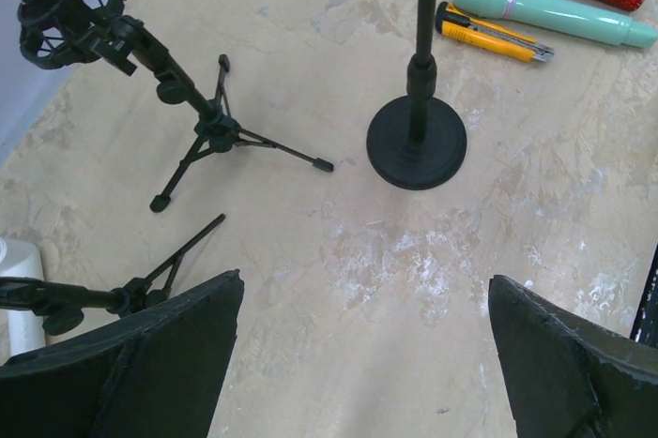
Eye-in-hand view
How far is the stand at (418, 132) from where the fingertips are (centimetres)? Measured at the fingertips, my distance to the stand at (418, 132) is 29cm.
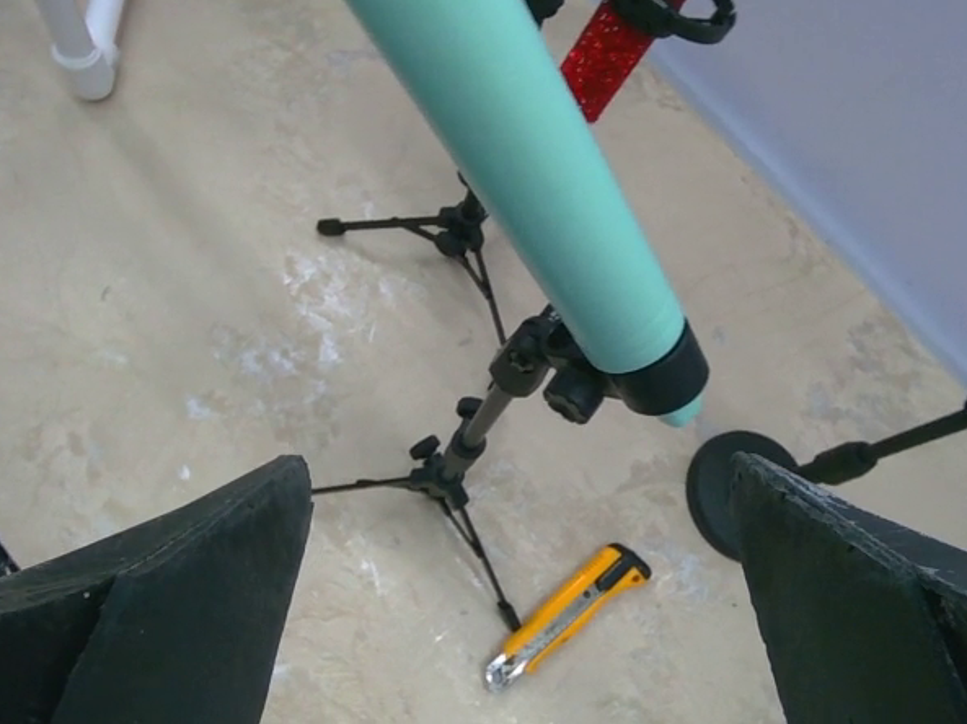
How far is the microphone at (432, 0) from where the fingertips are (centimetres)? Measured at the fingertips, my distance to the microphone at (432, 0) is 10cm.
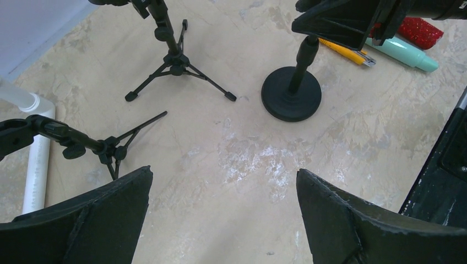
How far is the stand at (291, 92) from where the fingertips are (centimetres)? Measured at the fingertips, my distance to the stand at (291, 92) is 31cm.
